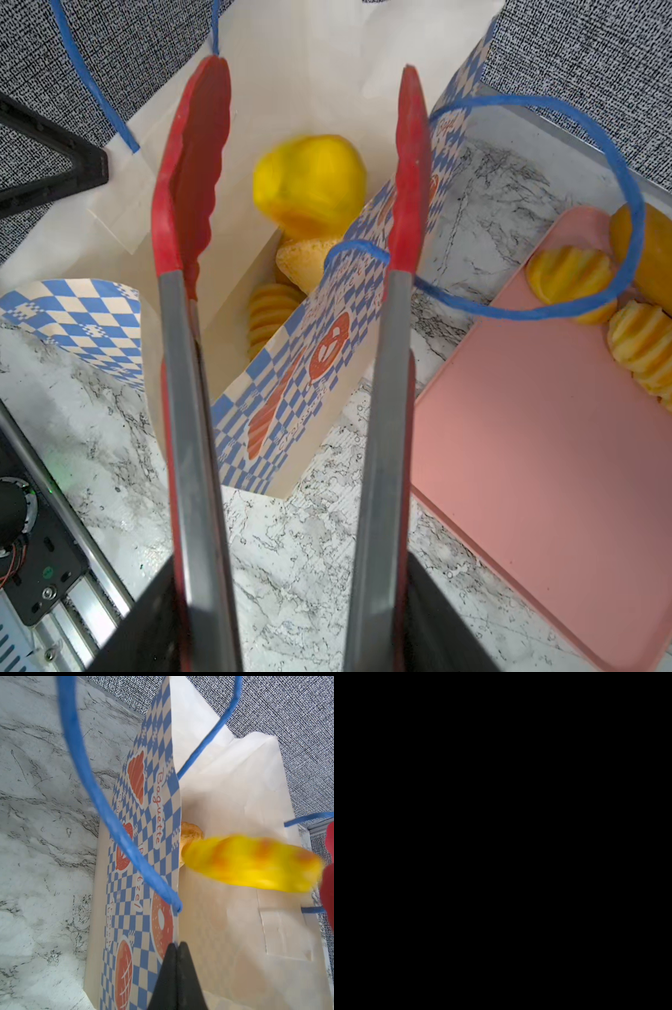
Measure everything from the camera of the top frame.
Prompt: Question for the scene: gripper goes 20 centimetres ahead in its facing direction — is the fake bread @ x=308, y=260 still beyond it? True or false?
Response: true

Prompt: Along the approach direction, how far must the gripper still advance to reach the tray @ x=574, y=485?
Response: roughly 22.1 centimetres

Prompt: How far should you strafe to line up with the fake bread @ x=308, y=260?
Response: 1.8 centimetres right

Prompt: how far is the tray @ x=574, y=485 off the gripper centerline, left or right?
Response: 27.3 centimetres right

